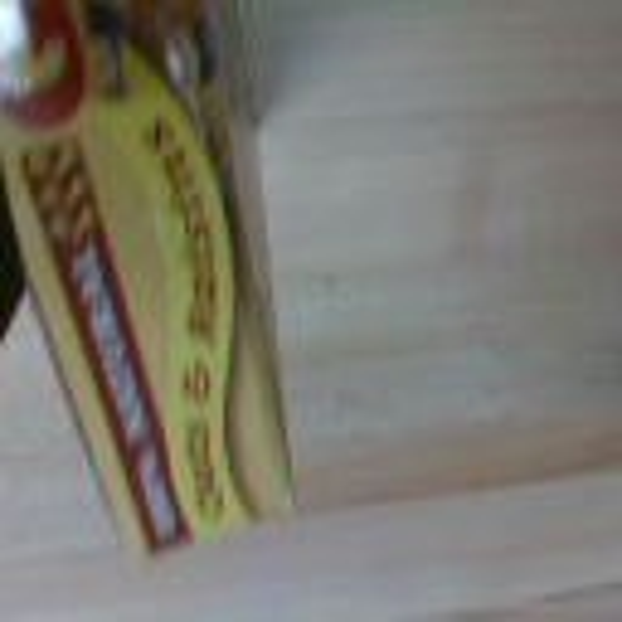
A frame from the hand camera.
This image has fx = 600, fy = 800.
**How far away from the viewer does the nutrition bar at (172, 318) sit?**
99 mm

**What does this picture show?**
A blurry close-up of a yellow and tan packaged item with a dark red stripe, on a pale wooden surface.

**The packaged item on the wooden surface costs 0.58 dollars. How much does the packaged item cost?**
The packaged item costs 0.58 dollars.

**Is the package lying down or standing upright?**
Lying down

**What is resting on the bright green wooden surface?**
The surface is pale wood, not green; a package is on it.

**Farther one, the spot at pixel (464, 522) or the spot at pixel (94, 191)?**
the spot at pixel (464, 522)

